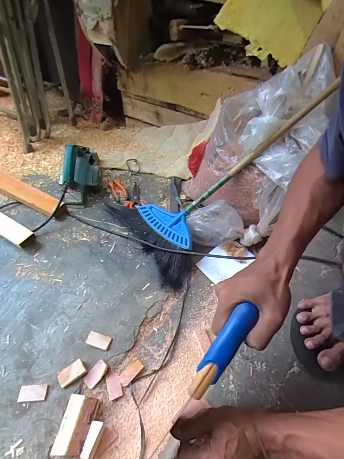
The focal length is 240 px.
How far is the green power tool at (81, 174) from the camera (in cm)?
86.8
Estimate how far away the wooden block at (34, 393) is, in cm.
52.6
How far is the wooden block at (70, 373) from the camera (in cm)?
54.4
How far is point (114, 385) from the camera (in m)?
0.533
